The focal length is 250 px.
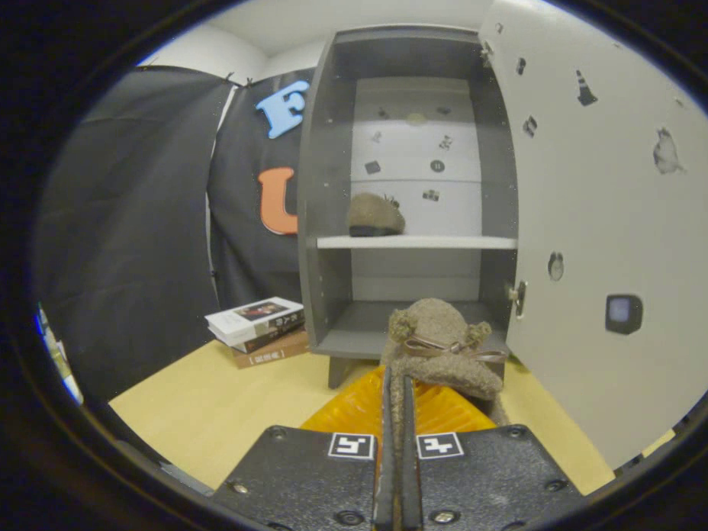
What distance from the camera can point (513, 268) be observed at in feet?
1.107

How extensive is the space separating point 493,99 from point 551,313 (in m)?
0.492

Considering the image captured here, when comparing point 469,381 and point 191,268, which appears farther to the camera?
point 191,268

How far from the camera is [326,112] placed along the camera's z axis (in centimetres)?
42.1

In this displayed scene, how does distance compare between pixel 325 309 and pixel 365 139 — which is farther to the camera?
pixel 365 139

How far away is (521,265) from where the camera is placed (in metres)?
0.298

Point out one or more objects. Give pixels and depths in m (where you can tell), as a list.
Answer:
- shoe cabinet (408, 198): 0.607 m
- fuzzy brown slipper (442, 346)
- white shelf (415, 242): 0.351 m
- matching slipper (374, 214): 0.406 m
- desk (203, 412)

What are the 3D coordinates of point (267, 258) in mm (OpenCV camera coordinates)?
(-355, -36, 982)

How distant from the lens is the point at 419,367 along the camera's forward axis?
0.398 ft

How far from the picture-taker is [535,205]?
0.253m

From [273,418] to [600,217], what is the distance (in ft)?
1.736

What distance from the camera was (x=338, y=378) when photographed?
1.374 feet

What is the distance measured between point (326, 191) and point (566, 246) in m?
0.405

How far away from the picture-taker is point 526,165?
0.865 feet

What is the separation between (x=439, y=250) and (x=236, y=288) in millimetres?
883

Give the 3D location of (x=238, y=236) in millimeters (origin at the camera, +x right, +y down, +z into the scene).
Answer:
(-500, -143, 991)

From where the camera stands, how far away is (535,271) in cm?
25.8

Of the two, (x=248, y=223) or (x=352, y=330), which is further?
(x=248, y=223)
